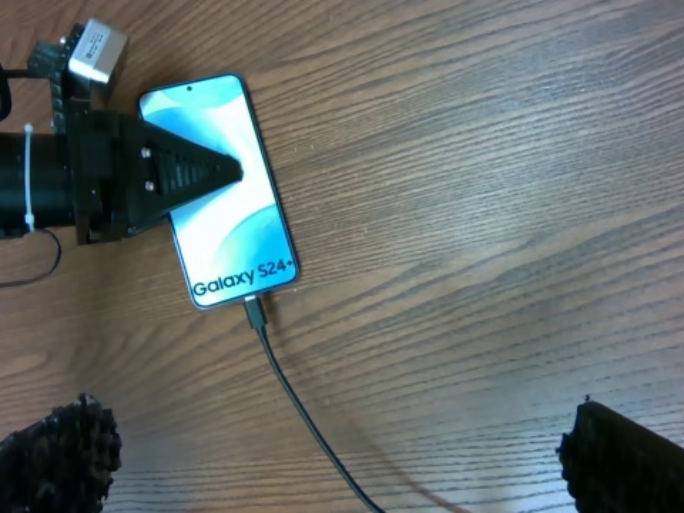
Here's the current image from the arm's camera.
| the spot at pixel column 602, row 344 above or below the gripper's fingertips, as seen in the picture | above |
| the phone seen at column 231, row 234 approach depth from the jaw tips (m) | 0.230 |
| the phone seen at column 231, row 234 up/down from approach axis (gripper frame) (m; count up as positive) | -0.051 |
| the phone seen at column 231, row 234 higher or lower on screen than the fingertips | higher |
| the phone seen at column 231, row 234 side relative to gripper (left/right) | left |
